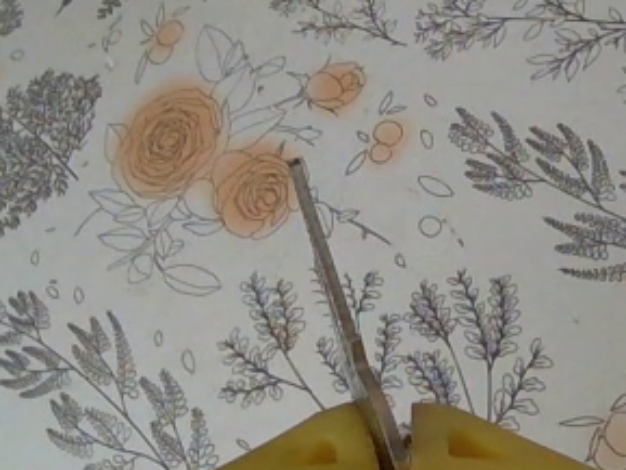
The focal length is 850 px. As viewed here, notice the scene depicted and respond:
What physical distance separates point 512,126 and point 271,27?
93 mm

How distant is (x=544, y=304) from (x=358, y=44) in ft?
0.330

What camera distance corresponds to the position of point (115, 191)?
27.3cm

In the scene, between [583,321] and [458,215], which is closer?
[583,321]

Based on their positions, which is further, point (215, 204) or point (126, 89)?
point (126, 89)

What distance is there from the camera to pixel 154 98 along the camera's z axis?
28.1 centimetres

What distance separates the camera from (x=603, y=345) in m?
0.190

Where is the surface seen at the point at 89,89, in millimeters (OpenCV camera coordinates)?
(-77, -51, 297)

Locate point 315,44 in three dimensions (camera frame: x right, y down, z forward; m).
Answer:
(0.001, -0.060, 0.261)

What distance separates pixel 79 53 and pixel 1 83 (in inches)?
1.39

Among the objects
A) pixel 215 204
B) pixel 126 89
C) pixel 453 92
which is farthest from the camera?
pixel 126 89

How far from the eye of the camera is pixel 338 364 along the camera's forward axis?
217 mm

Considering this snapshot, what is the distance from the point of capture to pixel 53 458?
0.244 meters

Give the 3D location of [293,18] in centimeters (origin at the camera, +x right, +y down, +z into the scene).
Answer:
(-0.6, -7.0, 26.9)

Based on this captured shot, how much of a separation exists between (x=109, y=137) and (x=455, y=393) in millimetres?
147

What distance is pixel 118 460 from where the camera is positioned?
235 mm

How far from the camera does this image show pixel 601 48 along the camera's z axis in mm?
217

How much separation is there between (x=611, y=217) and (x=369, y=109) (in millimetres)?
77

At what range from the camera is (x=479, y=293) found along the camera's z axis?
207 millimetres

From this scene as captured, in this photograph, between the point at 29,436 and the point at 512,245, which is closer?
the point at 512,245

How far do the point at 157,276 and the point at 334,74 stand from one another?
7.9 cm

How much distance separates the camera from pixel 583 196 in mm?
205

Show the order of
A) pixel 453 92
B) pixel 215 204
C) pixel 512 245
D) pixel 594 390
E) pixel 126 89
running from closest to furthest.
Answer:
pixel 594 390 < pixel 512 245 < pixel 453 92 < pixel 215 204 < pixel 126 89
